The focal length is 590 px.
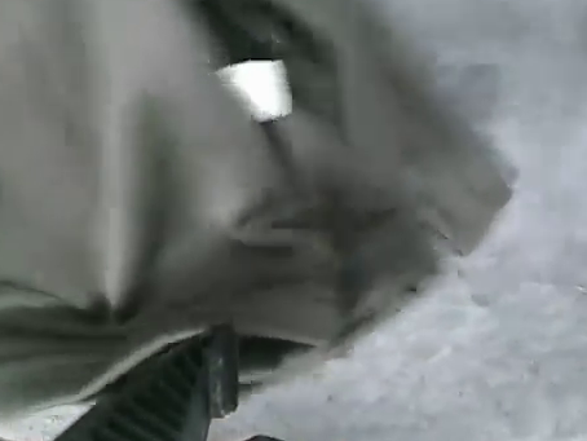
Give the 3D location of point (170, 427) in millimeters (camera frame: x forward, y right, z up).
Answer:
(98, -21, -35)

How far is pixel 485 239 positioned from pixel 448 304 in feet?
0.10

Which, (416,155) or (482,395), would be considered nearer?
(416,155)

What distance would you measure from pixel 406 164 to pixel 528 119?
0.04m

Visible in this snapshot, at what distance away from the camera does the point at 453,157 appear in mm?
185

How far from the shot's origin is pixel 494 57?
0.17m

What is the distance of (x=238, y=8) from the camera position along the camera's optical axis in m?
0.15

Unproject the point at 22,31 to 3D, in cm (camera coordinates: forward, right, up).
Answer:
(14.5, -6.7, 4.7)

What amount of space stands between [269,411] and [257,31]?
0.535 ft

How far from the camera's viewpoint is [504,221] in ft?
0.65

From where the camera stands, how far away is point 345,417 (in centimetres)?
25.1

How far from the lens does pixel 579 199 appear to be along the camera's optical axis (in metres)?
0.19

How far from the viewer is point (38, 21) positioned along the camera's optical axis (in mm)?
143

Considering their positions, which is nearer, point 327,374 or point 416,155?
point 416,155

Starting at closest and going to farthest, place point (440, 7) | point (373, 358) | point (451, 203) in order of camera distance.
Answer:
point (440, 7) < point (451, 203) < point (373, 358)

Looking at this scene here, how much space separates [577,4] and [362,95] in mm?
61

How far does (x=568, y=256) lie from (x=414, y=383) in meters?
0.08

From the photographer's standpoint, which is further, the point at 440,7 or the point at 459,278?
the point at 459,278

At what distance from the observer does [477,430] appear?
10.00 inches

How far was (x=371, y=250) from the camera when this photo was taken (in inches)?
7.62

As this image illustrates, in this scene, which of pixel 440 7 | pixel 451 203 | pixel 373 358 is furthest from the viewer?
pixel 373 358

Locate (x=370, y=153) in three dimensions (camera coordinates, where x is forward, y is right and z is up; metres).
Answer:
(0.176, 0.023, 0.020)
